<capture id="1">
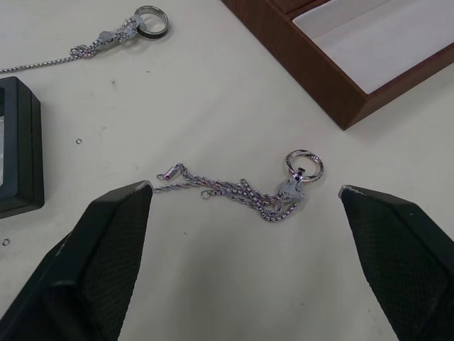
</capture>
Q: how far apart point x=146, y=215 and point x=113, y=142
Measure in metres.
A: 0.069 m
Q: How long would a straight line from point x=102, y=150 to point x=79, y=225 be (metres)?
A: 0.089 m
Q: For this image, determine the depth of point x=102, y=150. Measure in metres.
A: 0.146 m
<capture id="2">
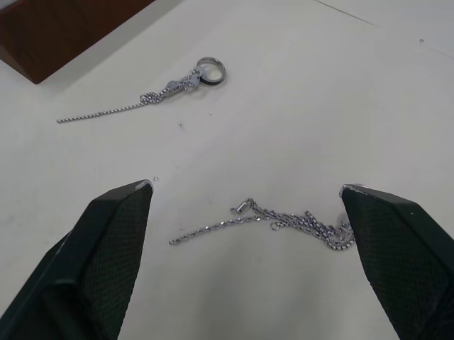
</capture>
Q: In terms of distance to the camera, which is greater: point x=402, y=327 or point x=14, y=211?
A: Point x=14, y=211
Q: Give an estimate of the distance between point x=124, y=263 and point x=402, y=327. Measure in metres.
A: 0.075 m
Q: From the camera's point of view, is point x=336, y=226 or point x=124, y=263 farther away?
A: Point x=336, y=226
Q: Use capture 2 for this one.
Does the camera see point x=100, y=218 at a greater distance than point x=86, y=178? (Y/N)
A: N
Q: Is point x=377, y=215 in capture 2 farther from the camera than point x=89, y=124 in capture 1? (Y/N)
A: N
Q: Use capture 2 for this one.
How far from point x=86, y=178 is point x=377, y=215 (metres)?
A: 0.155 m
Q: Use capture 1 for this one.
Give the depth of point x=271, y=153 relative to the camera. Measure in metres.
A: 0.147 m
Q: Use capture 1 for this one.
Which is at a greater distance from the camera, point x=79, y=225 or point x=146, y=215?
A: Point x=146, y=215
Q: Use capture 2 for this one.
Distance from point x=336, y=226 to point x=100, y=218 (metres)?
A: 0.126 m
